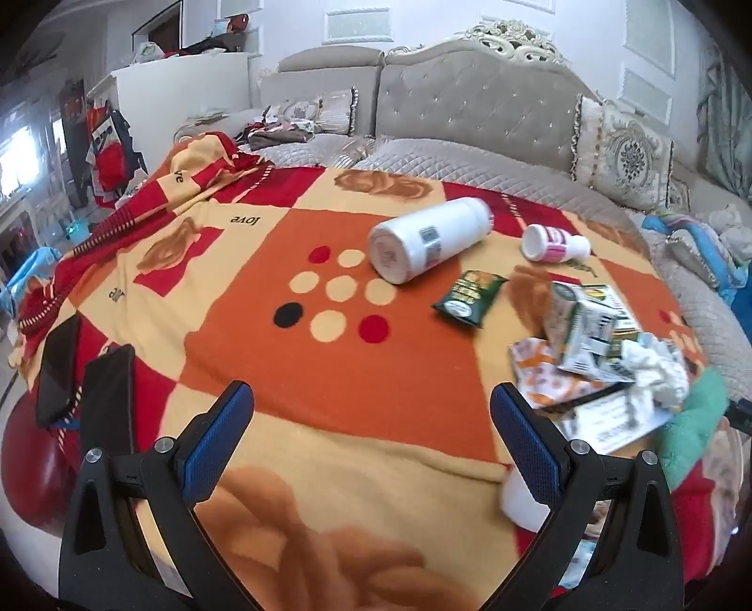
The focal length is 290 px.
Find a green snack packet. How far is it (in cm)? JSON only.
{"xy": [468, 300], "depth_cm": 25.7}
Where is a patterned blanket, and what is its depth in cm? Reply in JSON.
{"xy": [356, 493], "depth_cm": 15.3}
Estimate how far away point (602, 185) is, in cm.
104.2
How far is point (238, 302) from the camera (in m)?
0.275
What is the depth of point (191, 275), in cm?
30.7
